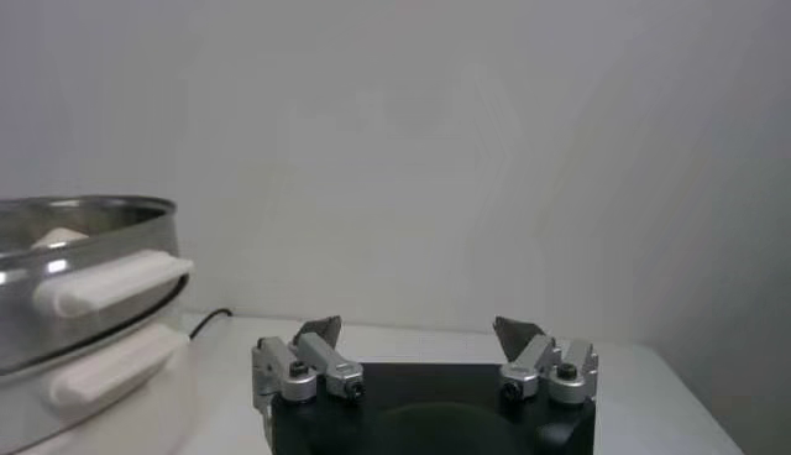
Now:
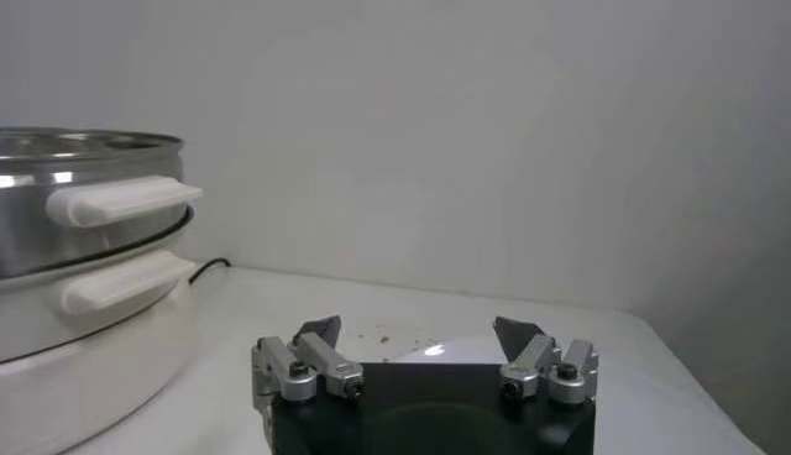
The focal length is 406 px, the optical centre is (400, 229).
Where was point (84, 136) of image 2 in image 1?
[77, 202]
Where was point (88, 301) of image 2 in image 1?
[78, 393]
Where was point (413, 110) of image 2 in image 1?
[405, 152]
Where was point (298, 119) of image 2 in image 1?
[292, 166]
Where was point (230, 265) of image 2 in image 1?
[232, 314]
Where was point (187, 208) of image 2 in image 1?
[180, 277]
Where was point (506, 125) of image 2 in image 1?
[499, 161]
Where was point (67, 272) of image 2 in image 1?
[55, 363]
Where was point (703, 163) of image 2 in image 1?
[702, 188]
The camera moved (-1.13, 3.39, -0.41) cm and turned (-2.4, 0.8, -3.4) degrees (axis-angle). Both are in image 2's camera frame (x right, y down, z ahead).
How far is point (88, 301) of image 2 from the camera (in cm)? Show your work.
Same point in image 1: (78, 393)
Lens distortion: small
Corrected for the turn = (78, 393) rotated by (2.4, -0.8, 3.4) degrees = (65, 356)
Disparity in y = 356 - 301 = 55 px
Pixels from centre = 356 - 229 = 127 px
Depth = (focal length × move down - pixels from centre × move ahead) / disparity = (406 × 3.39 - 127 × (-0.41)) / 55 = (1376.34 - (-52.07)) / 55 = 1428.41 / 55 = 26.0 cm
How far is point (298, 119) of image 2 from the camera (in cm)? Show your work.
Same point in image 1: (292, 166)
Lens distortion: small
Corrected for the turn = (292, 166) rotated by (2.4, -0.8, 3.4) degrees = (290, 142)
Disparity in y = 142 - 119 = 23 px
Pixels from centre = 142 - 229 = -87 px
Depth = (focal length × move down - pixels from centre × move ahead) / disparity = (406 × 3.39 - (-87) × (-0.41)) / 23 = (1376.34 - 35.67) / 23 = 1340.67 / 23 = 58.3 cm
